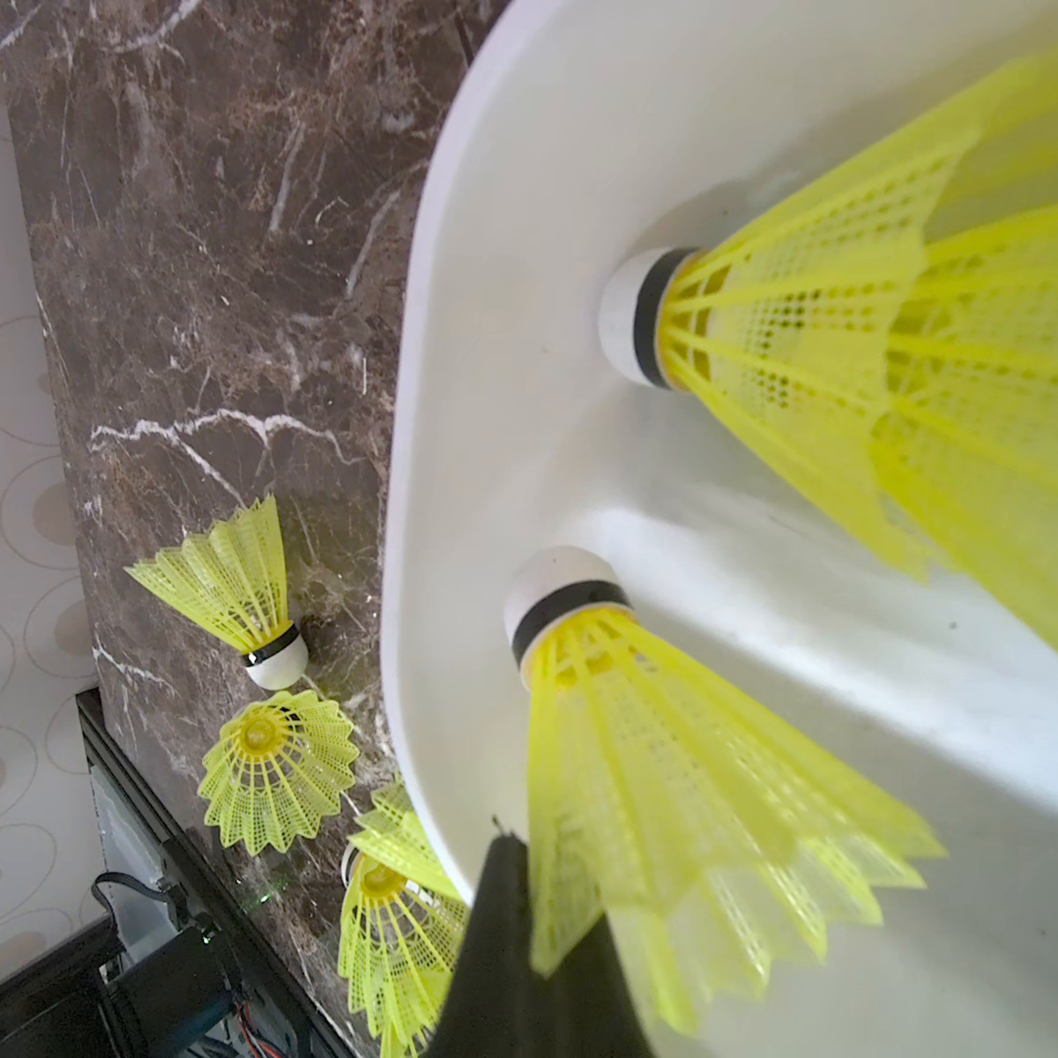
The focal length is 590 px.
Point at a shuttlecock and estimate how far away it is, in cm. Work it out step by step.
Position in the image: (219, 578)
Opposite edges: (200, 534), (278, 690)
Apparent size = √((278 - 200)² + (690 - 534)²) = 174 px
Physical size ≈ 7.6 cm
Depth = focal length · physical size / apparent size = 590 · 7.6 / 174 = 25.8 cm
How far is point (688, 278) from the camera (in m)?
0.108
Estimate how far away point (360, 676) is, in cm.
26.2
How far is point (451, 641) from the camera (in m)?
0.136
